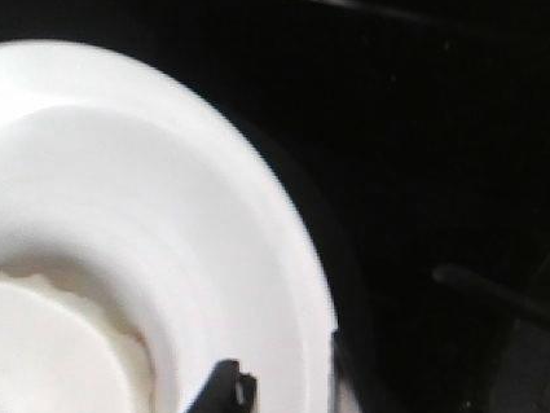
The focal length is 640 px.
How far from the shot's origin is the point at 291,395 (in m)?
0.165

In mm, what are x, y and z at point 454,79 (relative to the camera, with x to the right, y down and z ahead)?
(48, -33, 170)

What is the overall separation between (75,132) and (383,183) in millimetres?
92

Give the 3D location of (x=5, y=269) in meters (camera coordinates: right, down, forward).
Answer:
(-0.085, 0.020, 0.202)

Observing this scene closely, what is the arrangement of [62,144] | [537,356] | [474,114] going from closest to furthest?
1. [537,356]
2. [474,114]
3. [62,144]

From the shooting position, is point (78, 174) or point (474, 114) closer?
point (474, 114)

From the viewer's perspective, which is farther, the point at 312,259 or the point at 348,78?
the point at 348,78

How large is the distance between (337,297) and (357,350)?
0.015 meters

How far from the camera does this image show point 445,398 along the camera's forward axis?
0.165 meters

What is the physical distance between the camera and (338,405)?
0.317 ft

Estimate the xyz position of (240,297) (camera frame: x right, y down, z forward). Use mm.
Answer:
(-9, 25, 172)

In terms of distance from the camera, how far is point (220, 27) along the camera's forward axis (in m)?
0.193

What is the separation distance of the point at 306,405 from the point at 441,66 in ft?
0.315

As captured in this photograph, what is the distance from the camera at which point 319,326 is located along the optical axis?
158mm

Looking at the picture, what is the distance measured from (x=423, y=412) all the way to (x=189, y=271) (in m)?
0.074

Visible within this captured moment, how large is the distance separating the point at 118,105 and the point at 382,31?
0.076 metres

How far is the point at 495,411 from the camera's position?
5.92 inches

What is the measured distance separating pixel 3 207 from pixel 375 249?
12.0 cm

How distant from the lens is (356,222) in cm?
17.4

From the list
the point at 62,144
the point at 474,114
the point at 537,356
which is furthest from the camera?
the point at 62,144

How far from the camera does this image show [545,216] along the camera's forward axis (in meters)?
0.160

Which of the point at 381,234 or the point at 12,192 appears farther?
the point at 12,192

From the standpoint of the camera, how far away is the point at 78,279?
0.193m
